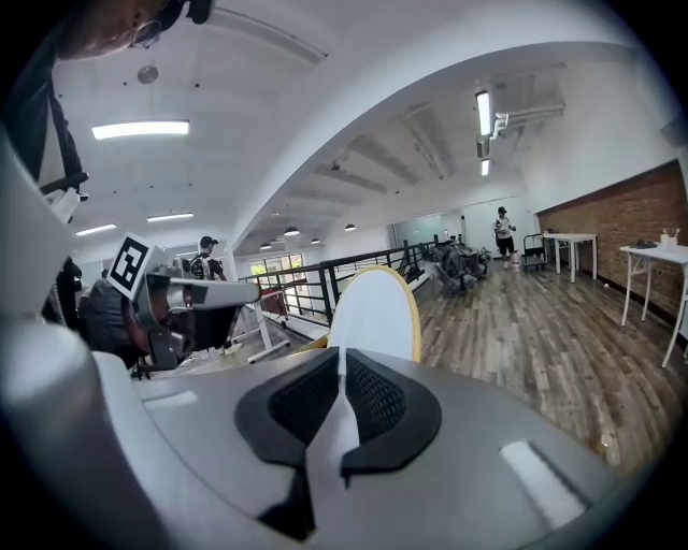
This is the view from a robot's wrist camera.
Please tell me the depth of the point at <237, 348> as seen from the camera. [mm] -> 1980 mm.
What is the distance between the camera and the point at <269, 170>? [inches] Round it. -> 89 in.
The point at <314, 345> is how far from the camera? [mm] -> 433 mm.
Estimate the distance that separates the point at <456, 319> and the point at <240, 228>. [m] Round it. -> 4.96 m.
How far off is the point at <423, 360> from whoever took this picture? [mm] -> 1260 mm.
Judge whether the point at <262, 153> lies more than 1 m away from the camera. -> Yes.
